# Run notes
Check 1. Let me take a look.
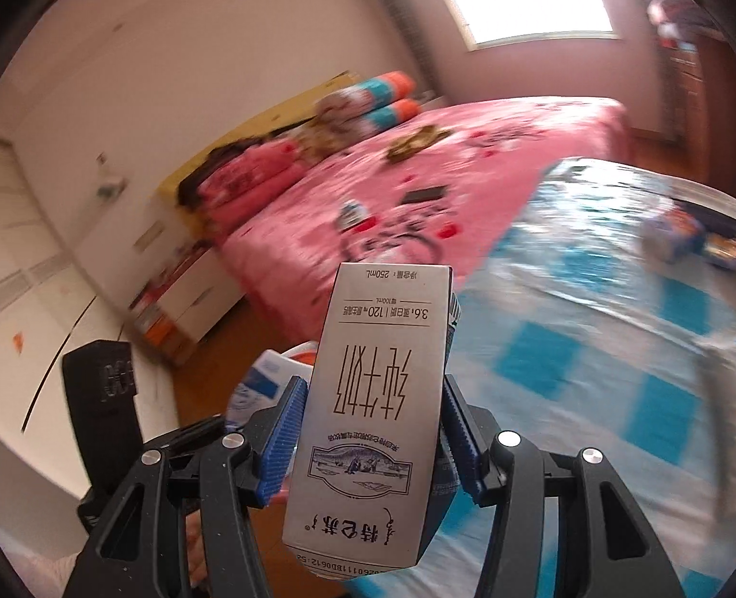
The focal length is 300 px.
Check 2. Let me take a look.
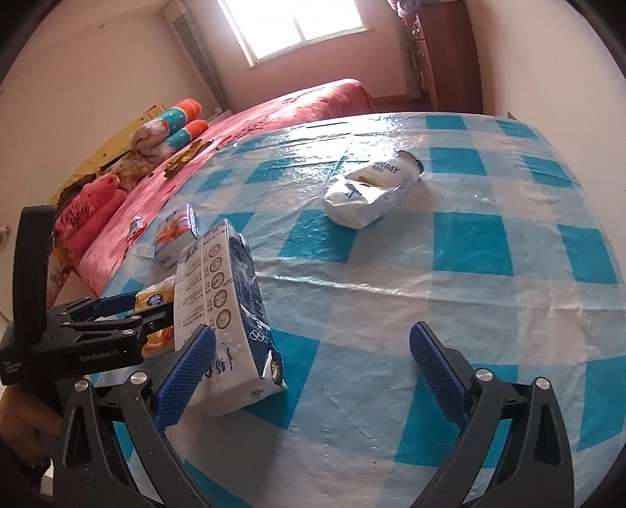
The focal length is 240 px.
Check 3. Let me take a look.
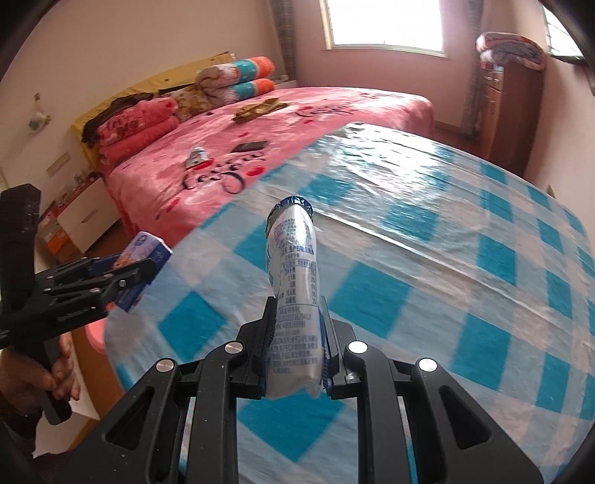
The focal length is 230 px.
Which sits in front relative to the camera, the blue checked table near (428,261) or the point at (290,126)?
The blue checked table near (428,261)
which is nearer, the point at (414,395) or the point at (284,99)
The point at (414,395)
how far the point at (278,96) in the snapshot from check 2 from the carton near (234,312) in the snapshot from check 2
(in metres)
3.001m
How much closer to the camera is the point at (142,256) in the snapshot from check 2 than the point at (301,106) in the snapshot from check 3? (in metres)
0.783m
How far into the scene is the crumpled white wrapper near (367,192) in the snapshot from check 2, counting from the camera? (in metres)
0.177m
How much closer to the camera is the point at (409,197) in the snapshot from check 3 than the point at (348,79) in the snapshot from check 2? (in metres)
1.024m
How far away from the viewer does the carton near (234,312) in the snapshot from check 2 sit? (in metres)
0.116m
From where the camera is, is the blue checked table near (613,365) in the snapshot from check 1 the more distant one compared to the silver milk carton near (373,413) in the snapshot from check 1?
Yes
